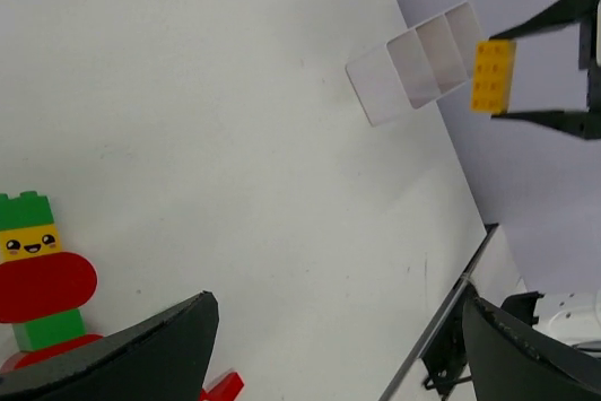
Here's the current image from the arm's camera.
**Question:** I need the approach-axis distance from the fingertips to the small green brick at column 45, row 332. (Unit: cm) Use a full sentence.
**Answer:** Projected onto the approach axis, the distance from the fingertips to the small green brick at column 45, row 332 comes to 5.2 centimeters.

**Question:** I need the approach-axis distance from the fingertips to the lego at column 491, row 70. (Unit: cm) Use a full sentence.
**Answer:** Projected onto the approach axis, the distance from the fingertips to the lego at column 491, row 70 comes to 31.7 centimeters.

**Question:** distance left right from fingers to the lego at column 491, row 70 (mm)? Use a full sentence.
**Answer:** The lateral shift required before the jaws line up with the lego at column 491, row 70 is 130 millimeters right.

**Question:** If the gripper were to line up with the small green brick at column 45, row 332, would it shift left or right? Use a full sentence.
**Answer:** Relative to my fingers, the small green brick at column 45, row 332 is on my left.

